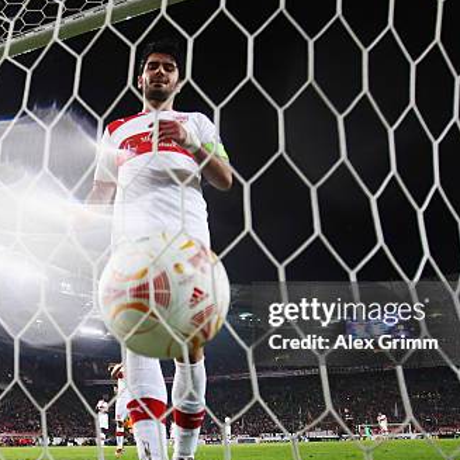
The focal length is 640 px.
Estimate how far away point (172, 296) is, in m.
1.421
